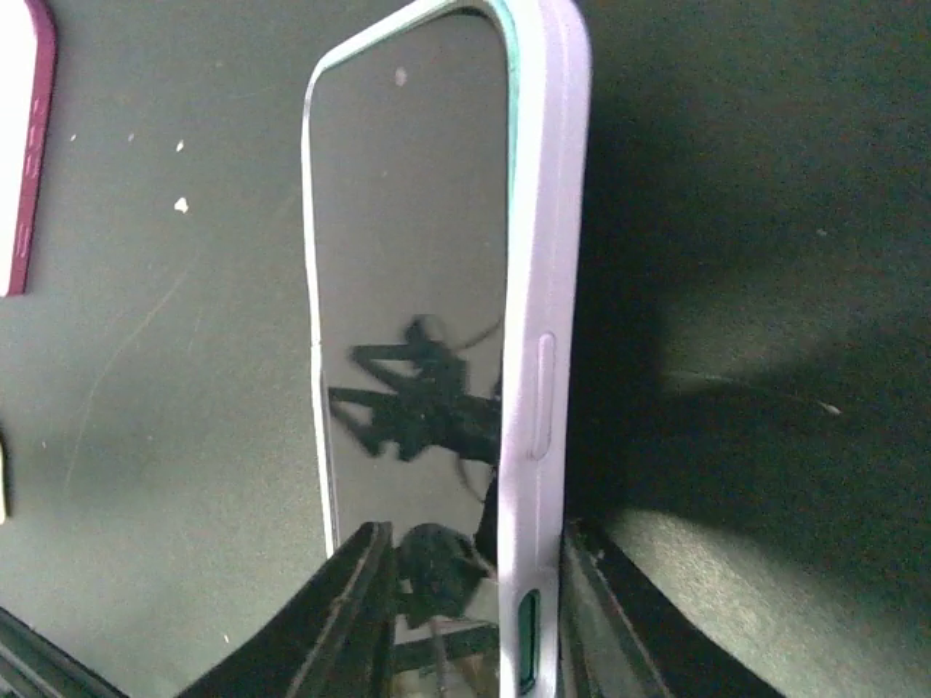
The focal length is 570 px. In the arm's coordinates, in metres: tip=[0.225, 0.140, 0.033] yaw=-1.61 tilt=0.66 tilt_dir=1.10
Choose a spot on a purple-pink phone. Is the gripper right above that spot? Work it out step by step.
Purple-pink phone: pixel (26, 29)
Spot straight below the gripper: (476, 548)
Error right in the picture ≈ -0.212 m
Error up in the picture ≈ 0.128 m
Picture right, in the arm's axes = (cos(yaw), sin(yaw)) = (cos(-1.61), sin(-1.61)) = (-0.039, -0.999)
Picture up, in the arm's axes = (-sin(yaw), cos(yaw)) = (0.999, -0.039)
Move = error right * picture right + error up * picture up = -0.212 * (-0.039, -0.999) + 0.128 * (0.999, -0.039) = (0.136, 0.207) m
Target = tip + move = (0.225, 0.140) + (0.136, 0.207) = (0.361, 0.347) m
Distance to move = sqrt(0.136^2 + 0.207^2) = 0.248 m
Lined up (within 0.02 m)? 0.248 >= 0.02, so no
